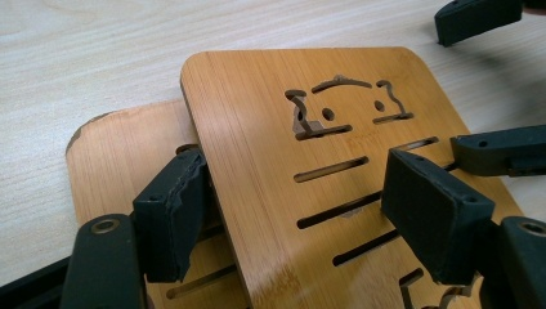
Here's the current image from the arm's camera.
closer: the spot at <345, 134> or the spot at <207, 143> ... the spot at <207, 143>
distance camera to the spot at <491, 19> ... 16.0 centimeters
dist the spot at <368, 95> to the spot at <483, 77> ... 9.8 centimeters
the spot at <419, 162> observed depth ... 8.0 centimeters
